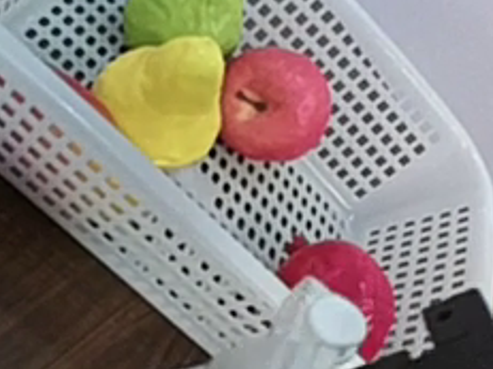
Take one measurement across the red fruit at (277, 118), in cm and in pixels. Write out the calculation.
Actual span ≈ 6.9 cm
Edge pixels: (277, 50), (277, 161)
Span in pixels = 161 − 50 = 111 px
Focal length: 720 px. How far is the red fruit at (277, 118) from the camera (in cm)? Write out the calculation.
Distance = focal length × actual span ÷ span in pixels = 720 × 6.9 ÷ 111 = 44.8 cm
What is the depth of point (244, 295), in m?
0.31
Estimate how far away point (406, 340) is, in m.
0.41
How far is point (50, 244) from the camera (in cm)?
35.7
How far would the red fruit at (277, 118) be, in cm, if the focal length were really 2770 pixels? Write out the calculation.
Distance = focal length × actual span ÷ span in pixels = 2770 × 6.9 ÷ 111 = 172.2 cm
